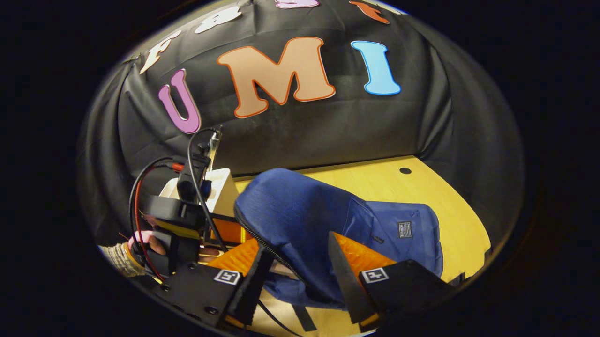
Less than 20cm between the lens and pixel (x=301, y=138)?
No
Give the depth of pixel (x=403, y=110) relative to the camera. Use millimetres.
About 451mm
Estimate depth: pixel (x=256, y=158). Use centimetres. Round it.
About 58cm
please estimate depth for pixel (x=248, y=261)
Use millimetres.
About 89mm
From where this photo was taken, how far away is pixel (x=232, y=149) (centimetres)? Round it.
About 54cm
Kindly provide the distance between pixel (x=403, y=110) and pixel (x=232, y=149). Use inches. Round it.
About 28in
